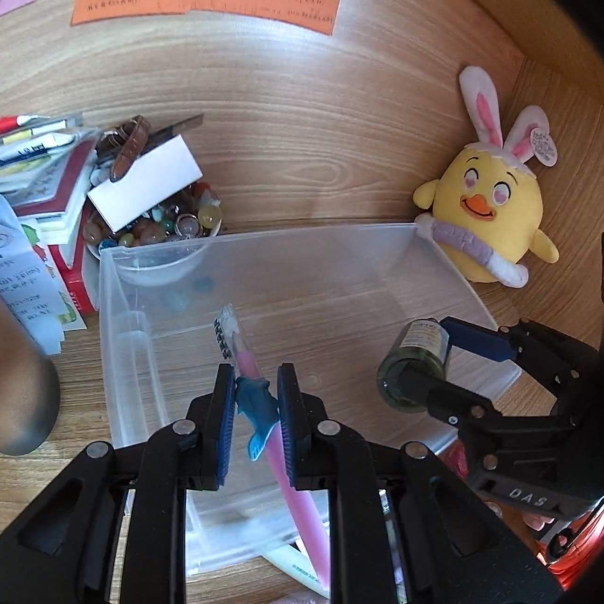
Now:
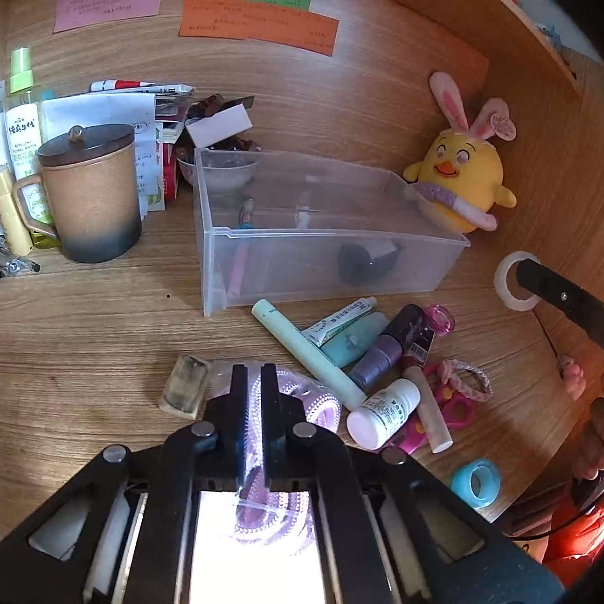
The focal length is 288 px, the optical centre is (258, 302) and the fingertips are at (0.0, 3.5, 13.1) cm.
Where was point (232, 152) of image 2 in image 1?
[163, 245]
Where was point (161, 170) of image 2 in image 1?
[62, 283]
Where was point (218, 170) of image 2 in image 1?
[148, 268]
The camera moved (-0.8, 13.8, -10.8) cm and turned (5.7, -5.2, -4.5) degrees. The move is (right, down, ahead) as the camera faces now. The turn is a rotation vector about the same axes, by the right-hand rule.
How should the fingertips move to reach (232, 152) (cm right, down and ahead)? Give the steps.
Same point in image 1: (163, 245)
Lens distortion: too large to triangulate
Estimated depth ≈ 27.4 cm
Right of the camera ≈ -2.7 cm
Down from the camera ≈ -15.8 cm
From the fingertips = (right, down, depth) - fingertips = (-2.7, -15.8, 27.4) - (0.0, 3.5, 13.1) = (-2.7, -19.3, 14.3) cm
Would closing now pinch that exact spot? no
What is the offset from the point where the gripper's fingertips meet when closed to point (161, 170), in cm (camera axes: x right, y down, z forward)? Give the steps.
Same point in image 1: (62, 283)
Lens distortion: too large to triangulate
Estimated depth ≈ 27.8 cm
Right of the camera ≈ -10.5 cm
Down from the camera ≈ -14.3 cm
From the fingertips = (right, down, depth) - fingertips = (-10.5, -14.3, 27.8) - (0.0, 3.5, 13.1) = (-10.5, -17.8, 14.7) cm
Would closing now pinch that exact spot? no
